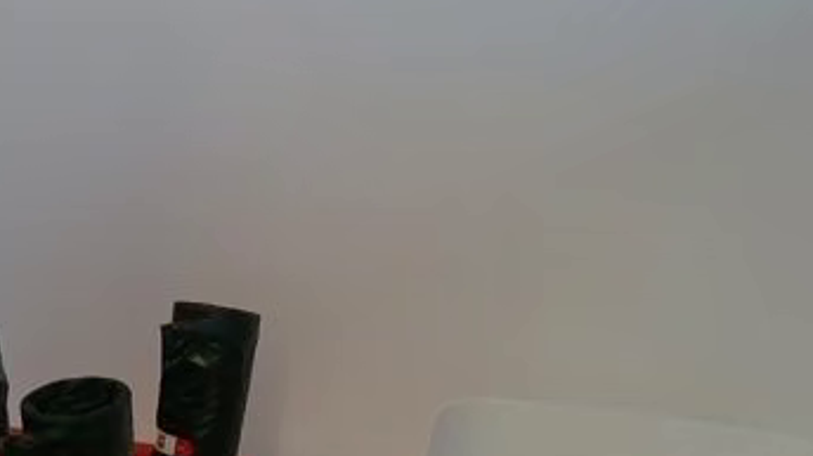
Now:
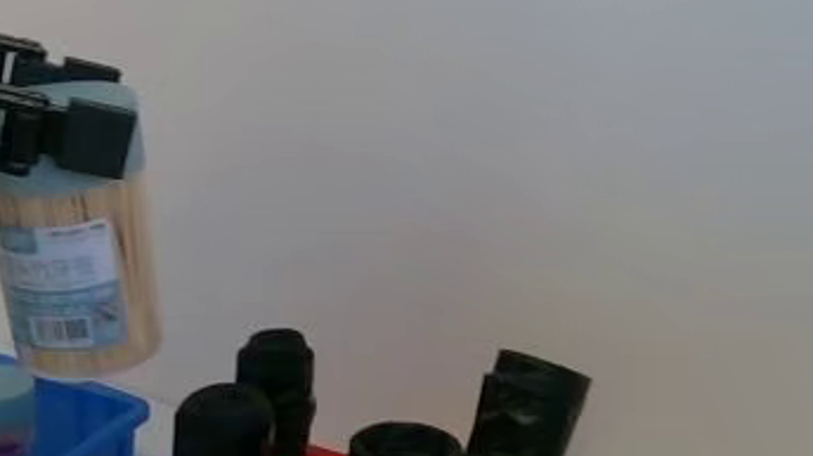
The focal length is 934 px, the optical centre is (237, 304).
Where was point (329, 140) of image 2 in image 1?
out of view
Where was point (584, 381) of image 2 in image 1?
[254, 318]
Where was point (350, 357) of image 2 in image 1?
[58, 341]
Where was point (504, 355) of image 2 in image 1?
[179, 306]
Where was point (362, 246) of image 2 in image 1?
[49, 230]
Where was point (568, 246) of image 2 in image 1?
[232, 201]
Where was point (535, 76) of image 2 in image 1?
[175, 47]
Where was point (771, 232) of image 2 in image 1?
[395, 163]
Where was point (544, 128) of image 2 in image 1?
[192, 94]
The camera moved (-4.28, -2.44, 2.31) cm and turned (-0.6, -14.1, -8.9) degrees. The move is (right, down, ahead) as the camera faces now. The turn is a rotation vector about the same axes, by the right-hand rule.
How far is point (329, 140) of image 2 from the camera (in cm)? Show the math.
Same point in image 1: out of view, so can't triangulate
Depth ~ 59.1 cm
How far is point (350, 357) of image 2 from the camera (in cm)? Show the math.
Same point in image 1: (58, 341)
Lens distortion: small
Corrected for the turn = (58, 341) rotated by (0.6, 14.1, 8.9) degrees = (286, 321)
Parallax in x = 286 - 350 = -64 px
Pixels from centre = 286 - 237 = 49 px
Depth = (focal length * move right - pixels from centre * move ahead) / parallax = (934 * (-4.28) - 49 * 2.31) / (-64) = (-3997.52 - 113.19) / (-64) = -4110.71 / (-64) = 64.2 cm
